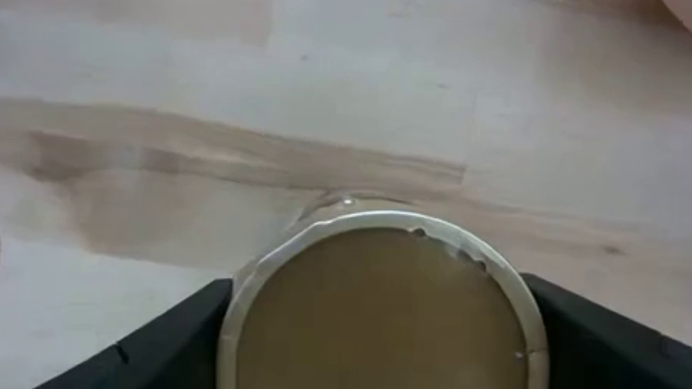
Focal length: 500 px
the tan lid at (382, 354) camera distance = 85 millimetres.
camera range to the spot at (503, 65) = 192 millimetres.
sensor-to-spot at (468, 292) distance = 86 millimetres.
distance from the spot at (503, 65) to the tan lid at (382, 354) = 141 millimetres.
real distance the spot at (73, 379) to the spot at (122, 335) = 150 millimetres.
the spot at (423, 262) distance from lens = 85 millimetres.
